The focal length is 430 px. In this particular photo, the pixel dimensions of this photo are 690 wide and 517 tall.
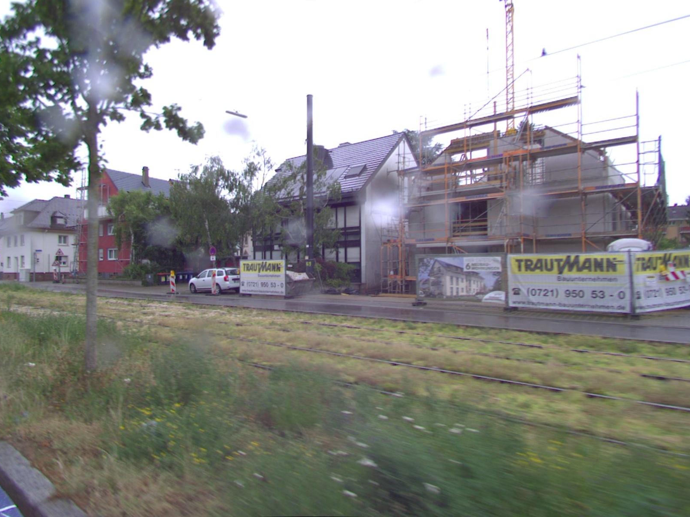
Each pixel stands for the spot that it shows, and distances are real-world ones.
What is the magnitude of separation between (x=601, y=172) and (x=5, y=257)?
7096 centimetres

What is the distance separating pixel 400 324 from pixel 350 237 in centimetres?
1908

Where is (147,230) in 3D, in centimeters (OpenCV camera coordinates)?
(-1793, -244, 3777)

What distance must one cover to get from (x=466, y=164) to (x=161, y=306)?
16641mm

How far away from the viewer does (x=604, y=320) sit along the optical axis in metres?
12.9

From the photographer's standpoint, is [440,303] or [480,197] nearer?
[440,303]

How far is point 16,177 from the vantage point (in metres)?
8.60

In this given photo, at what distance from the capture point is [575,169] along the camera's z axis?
71.9 ft

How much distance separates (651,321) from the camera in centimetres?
1252

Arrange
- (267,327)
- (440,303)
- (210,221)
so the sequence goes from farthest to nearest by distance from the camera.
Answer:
1. (210,221)
2. (440,303)
3. (267,327)

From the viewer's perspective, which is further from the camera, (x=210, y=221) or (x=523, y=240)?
(x=210, y=221)

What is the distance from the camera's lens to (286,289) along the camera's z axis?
69.6ft

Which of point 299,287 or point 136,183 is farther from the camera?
point 136,183

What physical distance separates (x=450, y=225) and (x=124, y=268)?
101 feet

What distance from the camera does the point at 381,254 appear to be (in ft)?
100

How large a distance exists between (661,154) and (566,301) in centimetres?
1023

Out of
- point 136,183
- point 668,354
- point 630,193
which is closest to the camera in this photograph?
point 668,354

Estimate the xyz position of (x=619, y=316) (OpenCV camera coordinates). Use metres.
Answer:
(8.24, 1.68, 13.62)

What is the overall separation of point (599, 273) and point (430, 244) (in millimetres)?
11366

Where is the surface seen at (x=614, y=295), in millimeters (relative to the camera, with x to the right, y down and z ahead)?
(7942, 1068, 13371)

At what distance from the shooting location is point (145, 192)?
41547mm

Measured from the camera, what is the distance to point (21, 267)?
2149 inches

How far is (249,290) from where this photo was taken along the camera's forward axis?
74.9 ft
